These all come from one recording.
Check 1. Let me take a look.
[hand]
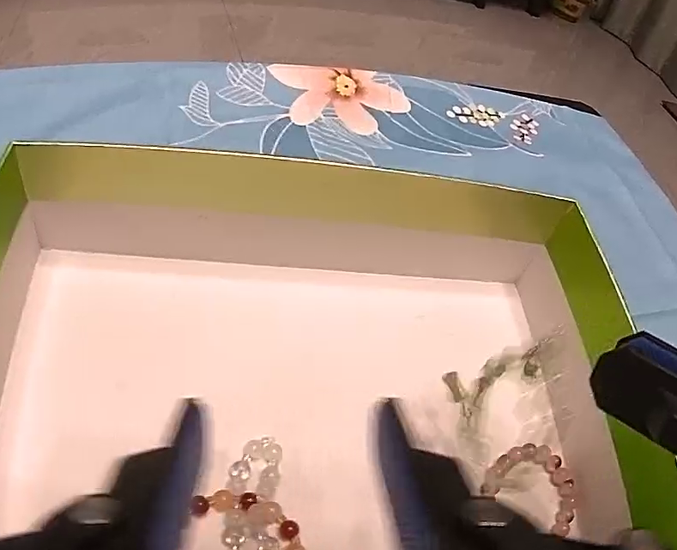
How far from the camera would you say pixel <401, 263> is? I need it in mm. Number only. 275
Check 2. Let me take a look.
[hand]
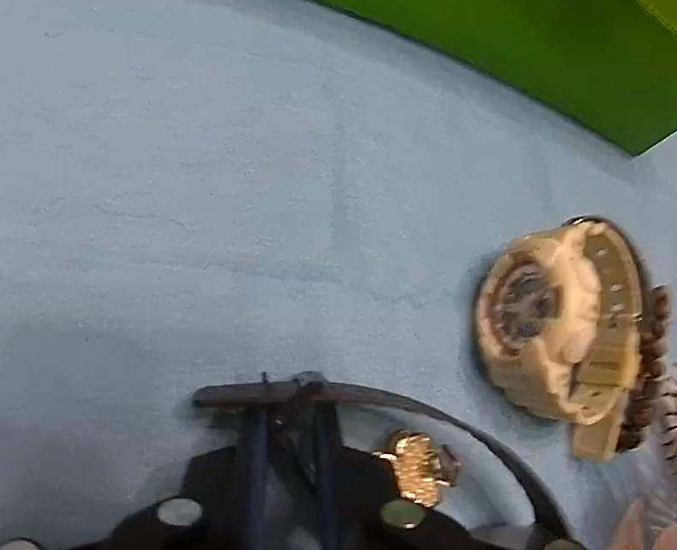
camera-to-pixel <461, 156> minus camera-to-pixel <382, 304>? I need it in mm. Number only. 34
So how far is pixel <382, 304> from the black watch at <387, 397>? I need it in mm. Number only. 31
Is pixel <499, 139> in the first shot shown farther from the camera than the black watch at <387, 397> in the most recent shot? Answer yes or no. Yes.
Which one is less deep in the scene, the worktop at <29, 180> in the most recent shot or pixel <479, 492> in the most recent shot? worktop at <29, 180> in the most recent shot
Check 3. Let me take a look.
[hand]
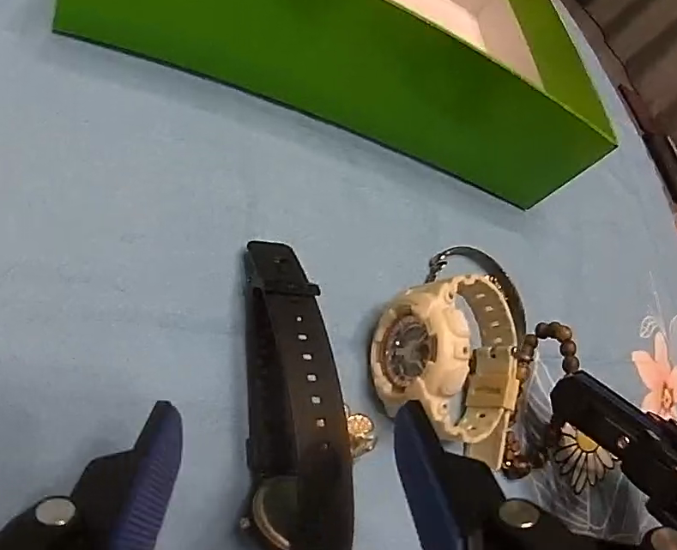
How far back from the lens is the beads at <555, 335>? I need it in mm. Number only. 227
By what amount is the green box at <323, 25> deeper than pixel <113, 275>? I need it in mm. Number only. 31
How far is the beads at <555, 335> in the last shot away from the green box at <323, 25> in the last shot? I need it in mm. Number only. 167
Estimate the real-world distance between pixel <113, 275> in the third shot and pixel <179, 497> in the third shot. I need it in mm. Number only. 74
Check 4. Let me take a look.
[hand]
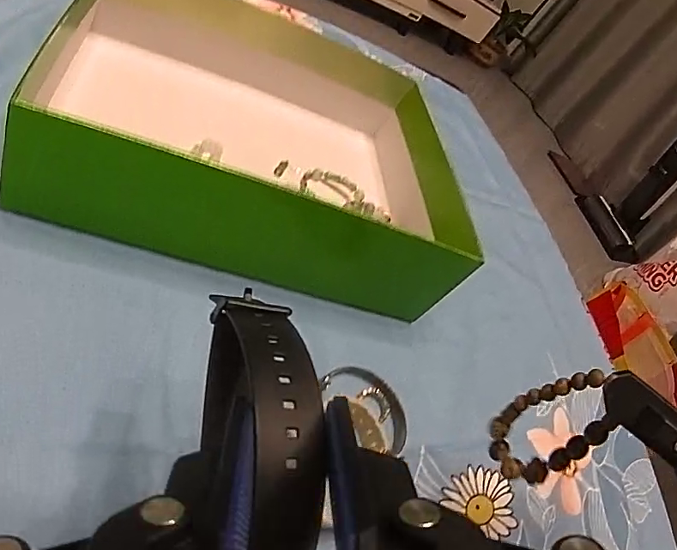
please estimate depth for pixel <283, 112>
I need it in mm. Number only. 424
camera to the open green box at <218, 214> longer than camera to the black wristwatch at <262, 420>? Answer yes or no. Yes.
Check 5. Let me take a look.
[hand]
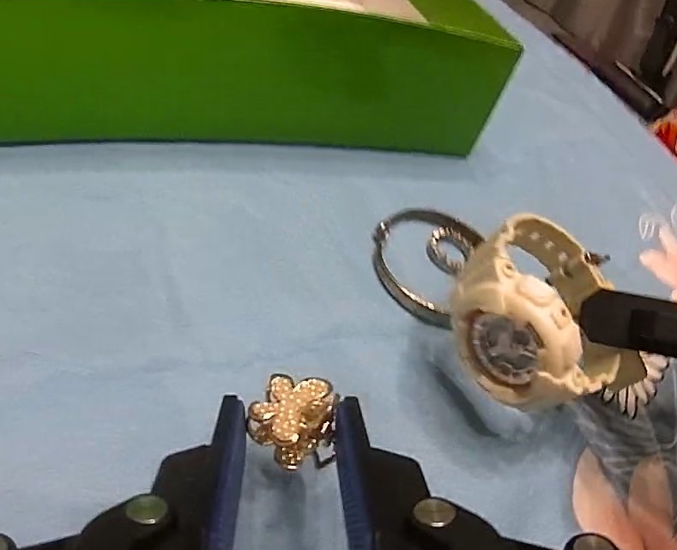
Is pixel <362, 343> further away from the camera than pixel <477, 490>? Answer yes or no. Yes.
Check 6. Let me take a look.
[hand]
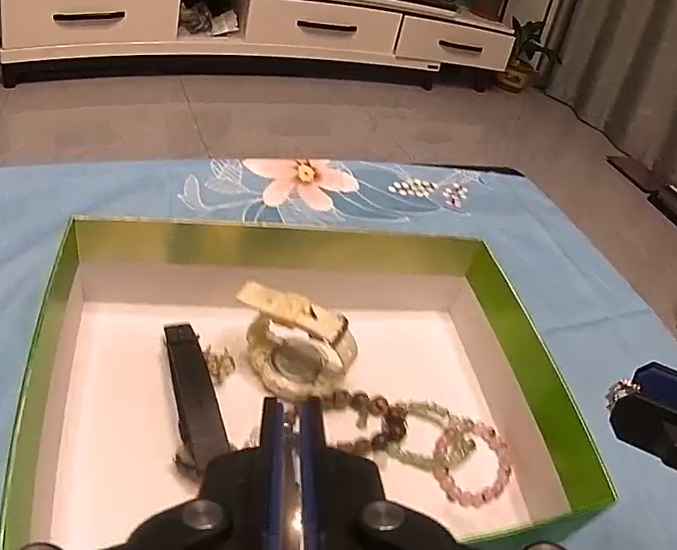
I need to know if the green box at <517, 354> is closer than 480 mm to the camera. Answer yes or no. Yes.
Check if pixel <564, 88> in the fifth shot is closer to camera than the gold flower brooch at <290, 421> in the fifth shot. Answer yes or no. No.
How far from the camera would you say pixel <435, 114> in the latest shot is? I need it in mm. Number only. 1961
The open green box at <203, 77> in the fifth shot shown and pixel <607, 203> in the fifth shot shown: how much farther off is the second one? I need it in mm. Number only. 110
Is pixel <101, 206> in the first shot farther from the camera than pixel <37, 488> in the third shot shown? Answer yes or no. Yes.
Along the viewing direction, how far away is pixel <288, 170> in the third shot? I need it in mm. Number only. 218
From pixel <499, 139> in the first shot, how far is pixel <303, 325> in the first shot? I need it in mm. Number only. 253
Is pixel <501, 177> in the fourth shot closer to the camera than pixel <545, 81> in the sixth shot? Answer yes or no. Yes.
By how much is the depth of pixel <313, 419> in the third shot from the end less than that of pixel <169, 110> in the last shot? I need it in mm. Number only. 1402
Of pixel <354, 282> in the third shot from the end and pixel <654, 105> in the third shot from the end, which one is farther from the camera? pixel <654, 105> in the third shot from the end
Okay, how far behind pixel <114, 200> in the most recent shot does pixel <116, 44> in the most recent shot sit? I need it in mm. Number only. 1091
